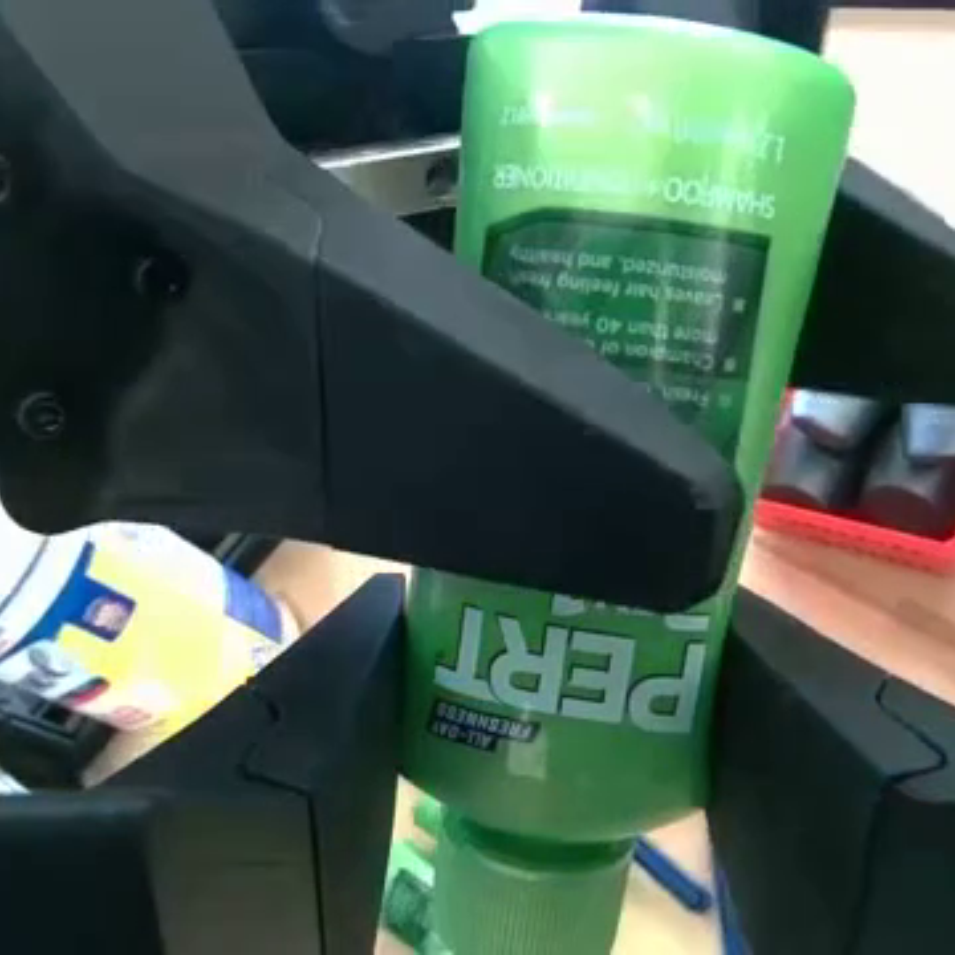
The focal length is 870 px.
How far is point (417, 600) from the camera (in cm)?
8.8
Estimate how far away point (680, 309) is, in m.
0.074
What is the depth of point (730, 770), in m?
0.085
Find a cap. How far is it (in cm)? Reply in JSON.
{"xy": [526, 897], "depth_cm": 8.7}
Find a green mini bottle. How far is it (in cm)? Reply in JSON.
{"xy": [656, 128], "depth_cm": 7.1}
